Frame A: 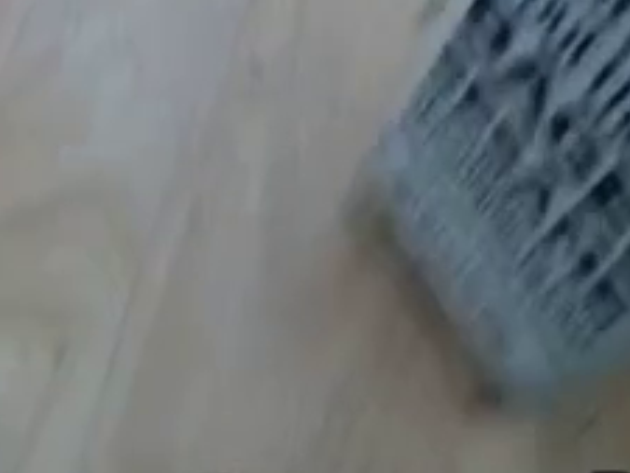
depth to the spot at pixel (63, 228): 4 in
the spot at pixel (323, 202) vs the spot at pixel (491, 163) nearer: the spot at pixel (491, 163)
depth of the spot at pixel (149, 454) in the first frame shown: 4 in
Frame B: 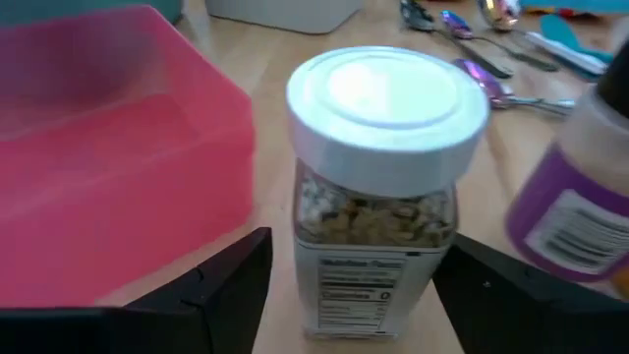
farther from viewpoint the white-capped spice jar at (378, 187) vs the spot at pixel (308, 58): the spot at pixel (308, 58)
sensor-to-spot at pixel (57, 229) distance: 4 in
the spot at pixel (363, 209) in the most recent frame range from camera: 3 in
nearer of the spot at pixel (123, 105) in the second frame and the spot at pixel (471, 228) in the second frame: the spot at pixel (471, 228) in the second frame
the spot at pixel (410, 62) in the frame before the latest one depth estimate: 5 in
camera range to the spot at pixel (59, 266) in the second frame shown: 5 in
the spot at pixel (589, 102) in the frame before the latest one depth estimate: 4 in
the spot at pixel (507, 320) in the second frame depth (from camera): 3 in
